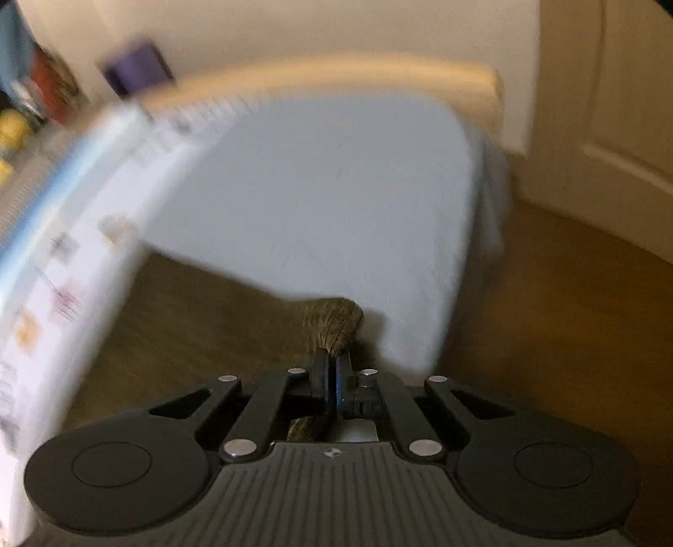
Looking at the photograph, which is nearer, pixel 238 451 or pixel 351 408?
pixel 238 451

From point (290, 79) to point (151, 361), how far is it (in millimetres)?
424

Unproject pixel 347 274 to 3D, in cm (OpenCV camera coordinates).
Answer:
(0.9, -1.1, 24.4)

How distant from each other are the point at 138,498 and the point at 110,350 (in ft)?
0.968

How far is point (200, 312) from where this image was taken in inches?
10.09

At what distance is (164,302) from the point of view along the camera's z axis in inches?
10.75

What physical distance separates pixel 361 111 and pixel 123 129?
644mm

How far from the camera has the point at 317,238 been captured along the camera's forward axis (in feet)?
0.884

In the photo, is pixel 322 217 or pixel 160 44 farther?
pixel 160 44

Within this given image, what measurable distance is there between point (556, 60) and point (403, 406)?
2.769 ft

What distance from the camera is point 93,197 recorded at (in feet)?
1.538

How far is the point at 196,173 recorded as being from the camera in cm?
38.3

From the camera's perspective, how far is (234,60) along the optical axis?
0.862m

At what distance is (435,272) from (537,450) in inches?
7.40

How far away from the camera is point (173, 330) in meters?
0.252

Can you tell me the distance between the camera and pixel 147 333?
257 mm

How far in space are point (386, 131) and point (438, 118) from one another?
0.064 m

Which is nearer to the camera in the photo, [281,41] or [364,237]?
[364,237]

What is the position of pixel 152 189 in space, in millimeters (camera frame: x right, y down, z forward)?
(-277, -149, 400)

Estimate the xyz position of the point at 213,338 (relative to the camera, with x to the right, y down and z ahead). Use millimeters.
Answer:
(-99, 39, 239)

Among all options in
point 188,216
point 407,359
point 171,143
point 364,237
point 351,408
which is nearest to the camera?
point 351,408

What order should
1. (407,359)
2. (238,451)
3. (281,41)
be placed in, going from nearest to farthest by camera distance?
(238,451) → (407,359) → (281,41)

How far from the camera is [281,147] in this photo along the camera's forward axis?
35.7 centimetres
